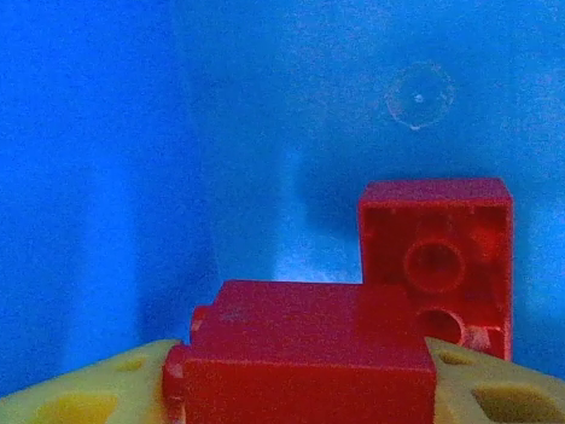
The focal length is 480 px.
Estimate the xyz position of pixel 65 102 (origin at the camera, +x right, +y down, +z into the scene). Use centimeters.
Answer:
(-4.2, -2.1, 9.0)

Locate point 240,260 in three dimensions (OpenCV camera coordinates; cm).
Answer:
(-1.3, 1.4, 14.5)

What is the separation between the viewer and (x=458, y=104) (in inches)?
4.48

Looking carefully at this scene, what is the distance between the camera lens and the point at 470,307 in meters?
0.108

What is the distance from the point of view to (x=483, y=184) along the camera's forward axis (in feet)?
0.361

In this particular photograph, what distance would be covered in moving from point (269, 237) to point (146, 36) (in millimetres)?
64

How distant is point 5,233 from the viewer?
3.09 inches

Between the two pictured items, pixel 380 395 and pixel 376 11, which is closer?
pixel 380 395

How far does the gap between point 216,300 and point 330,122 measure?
0.058 meters

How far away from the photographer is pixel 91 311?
9.6 cm

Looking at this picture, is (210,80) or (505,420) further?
(210,80)

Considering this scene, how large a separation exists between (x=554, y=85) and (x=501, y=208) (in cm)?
3.3

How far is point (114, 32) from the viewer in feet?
0.340

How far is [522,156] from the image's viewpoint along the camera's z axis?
11.3cm

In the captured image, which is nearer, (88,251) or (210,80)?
(88,251)

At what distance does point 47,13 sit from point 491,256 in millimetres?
103

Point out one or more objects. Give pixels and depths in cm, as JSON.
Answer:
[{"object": "red lego", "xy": [301, 378], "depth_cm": 7.1}]

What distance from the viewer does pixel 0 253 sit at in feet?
0.254
